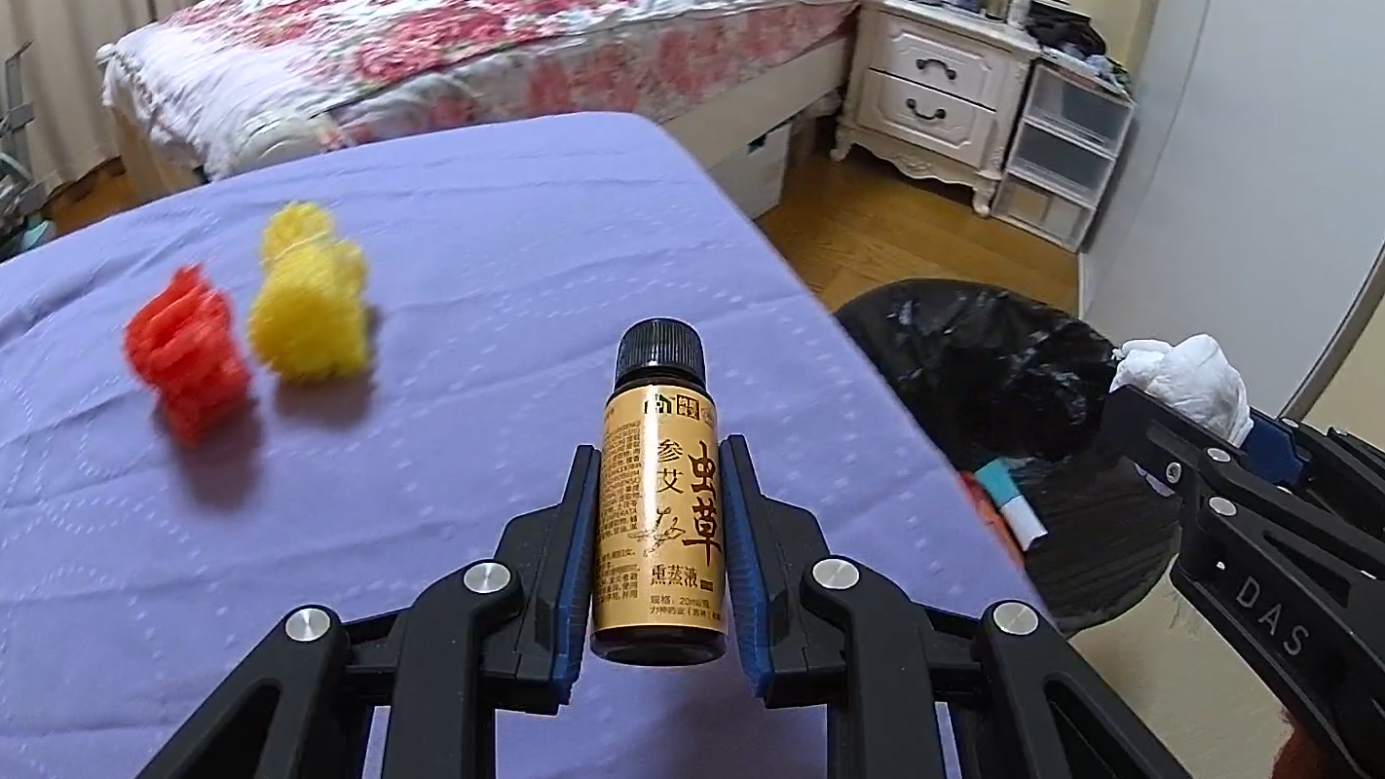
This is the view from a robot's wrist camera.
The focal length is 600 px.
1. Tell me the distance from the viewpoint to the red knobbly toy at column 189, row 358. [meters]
Roughly 0.156 meters.
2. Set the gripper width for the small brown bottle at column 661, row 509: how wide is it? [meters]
I'd put it at 0.021 meters.
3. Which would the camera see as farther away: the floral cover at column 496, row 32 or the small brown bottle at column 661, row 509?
The floral cover is deeper.
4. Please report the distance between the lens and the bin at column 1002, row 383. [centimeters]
Roughly 39.4 centimeters.
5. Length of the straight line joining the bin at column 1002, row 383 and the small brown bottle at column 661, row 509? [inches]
Just about 15.5 inches.
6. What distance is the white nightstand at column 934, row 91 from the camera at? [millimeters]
Roughly 1500 millimeters.
